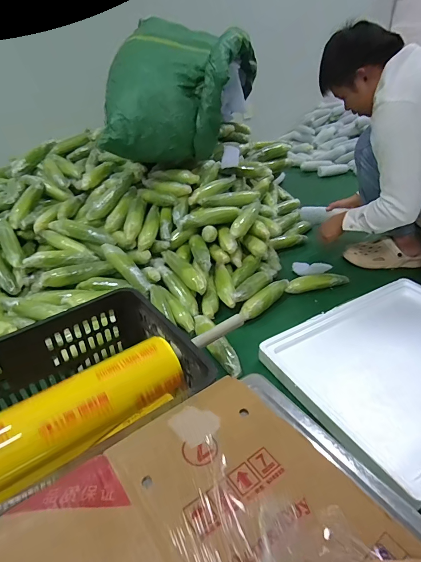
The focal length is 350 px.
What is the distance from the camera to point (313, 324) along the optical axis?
3.048ft

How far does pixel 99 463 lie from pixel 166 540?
0.118m

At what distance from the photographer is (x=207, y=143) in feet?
3.960

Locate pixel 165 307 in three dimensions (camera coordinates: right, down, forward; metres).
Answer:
(-0.133, 0.078, 1.009)

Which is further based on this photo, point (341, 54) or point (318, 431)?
point (341, 54)

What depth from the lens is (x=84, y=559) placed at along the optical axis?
0.320 metres

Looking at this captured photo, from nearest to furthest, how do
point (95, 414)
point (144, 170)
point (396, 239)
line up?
point (95, 414)
point (396, 239)
point (144, 170)

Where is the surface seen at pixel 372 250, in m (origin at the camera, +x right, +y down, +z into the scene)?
(0.588, -0.111, 1.255)

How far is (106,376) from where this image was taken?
515 millimetres

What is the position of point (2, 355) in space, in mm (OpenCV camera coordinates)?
(-389, 138, 646)

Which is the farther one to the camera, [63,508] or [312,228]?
[312,228]

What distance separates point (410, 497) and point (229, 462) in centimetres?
38.4

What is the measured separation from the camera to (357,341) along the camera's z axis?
0.880 metres

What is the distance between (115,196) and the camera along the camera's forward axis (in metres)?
1.254

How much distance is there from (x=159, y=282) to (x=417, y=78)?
35.24 inches

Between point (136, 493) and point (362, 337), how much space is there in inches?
27.79

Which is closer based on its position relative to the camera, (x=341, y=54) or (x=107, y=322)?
(x=107, y=322)

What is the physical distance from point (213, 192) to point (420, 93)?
0.664 meters

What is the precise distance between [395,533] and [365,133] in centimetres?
104.2

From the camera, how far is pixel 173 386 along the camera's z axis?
0.557 metres

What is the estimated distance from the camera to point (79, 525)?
346mm

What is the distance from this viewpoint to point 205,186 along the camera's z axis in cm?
125.1

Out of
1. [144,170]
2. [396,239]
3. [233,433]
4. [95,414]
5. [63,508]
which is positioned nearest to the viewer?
[63,508]
